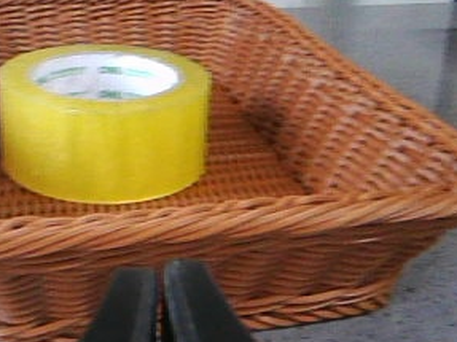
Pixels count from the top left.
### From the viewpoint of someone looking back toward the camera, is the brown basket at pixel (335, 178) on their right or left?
Left.

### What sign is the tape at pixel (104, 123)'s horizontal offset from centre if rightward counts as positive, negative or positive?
Negative.

